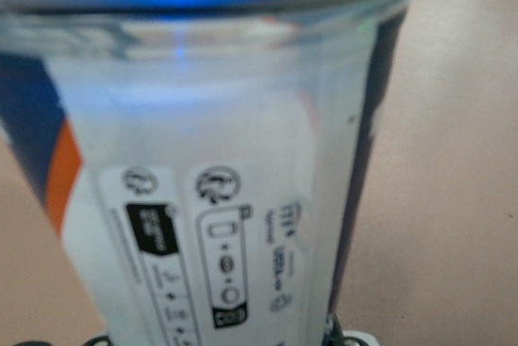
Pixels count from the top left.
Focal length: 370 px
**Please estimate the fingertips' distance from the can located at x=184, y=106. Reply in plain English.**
The gap from the gripper tips to the can located at x=184, y=106 is around 13.7 centimetres.

